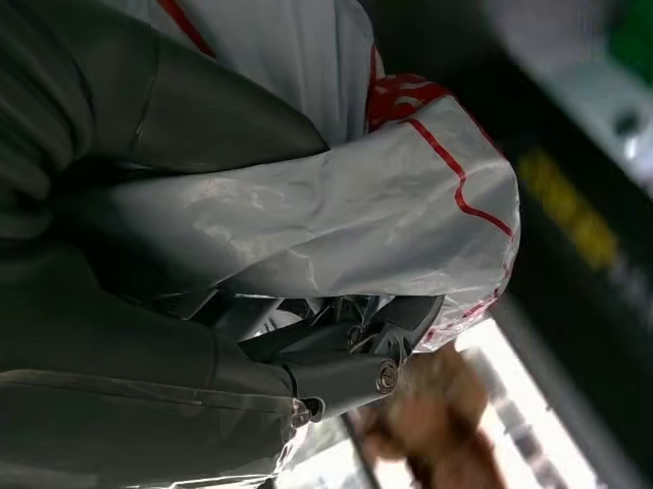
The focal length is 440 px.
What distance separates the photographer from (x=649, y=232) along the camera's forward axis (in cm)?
27.9

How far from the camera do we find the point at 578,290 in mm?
272

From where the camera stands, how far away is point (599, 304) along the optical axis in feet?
0.873

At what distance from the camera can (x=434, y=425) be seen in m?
1.049

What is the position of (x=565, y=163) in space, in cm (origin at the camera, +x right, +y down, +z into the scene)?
(17.9, -6.1, 31.6)

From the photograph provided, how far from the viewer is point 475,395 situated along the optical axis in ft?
3.562

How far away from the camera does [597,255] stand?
0.916 ft

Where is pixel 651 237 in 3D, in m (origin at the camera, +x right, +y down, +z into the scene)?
(0.216, -0.004, 0.277)

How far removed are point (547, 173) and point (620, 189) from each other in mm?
50

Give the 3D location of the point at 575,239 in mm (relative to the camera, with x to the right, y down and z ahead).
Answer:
(170, -3, 287)

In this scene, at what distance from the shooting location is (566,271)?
27.9 cm

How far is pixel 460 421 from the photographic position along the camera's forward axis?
1.049 m

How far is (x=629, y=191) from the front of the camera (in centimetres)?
29.6
